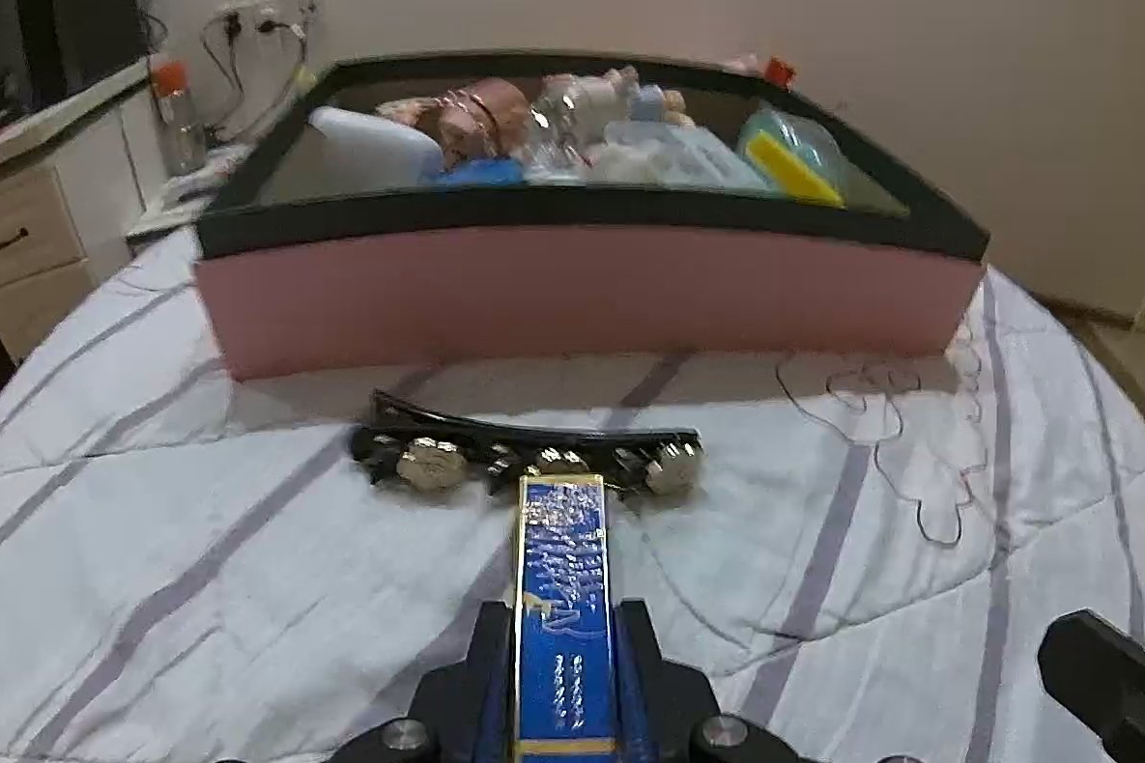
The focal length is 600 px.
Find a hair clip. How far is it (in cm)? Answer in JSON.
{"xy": [532, 459], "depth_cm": 14.7}
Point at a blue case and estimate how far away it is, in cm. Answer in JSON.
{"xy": [563, 633], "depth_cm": 11.1}
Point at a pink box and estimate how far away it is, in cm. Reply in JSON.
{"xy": [590, 304], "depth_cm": 17.6}
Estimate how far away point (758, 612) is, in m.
0.131
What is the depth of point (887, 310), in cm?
19.0
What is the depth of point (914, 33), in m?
1.014
